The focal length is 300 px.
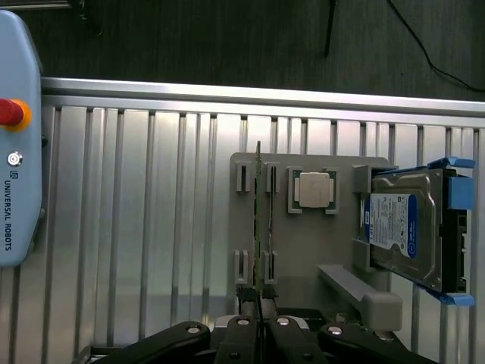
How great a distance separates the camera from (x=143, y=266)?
377mm

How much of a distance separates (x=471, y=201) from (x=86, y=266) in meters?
0.41

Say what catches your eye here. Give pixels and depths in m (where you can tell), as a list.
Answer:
- hard drive [402,228]: 0.292 m
- teach pendant [15,152]: 0.333 m
- ram [258,205]
- processor [314,190]: 0.372 m
- grey fixture [303,259]: 0.382 m

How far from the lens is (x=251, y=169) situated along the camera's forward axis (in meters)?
0.38

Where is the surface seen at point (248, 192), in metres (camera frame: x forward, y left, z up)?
(0.380, -0.009, -0.009)

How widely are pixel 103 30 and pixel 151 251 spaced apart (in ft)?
3.90

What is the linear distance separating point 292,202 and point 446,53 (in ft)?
4.63

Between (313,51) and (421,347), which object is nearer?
(421,347)

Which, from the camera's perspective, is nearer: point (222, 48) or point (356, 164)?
point (356, 164)

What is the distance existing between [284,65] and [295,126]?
96.4 centimetres

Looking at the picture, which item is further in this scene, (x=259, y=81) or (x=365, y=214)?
(x=259, y=81)

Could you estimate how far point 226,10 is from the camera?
1.25 m

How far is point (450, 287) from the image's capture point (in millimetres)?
239

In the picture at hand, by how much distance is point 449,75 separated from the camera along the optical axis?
4.306 ft

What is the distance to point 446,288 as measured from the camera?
0.785ft

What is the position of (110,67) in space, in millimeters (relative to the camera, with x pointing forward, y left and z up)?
(1197, 532, 478)

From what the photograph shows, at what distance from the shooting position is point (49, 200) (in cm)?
37.2

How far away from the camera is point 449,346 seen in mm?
395
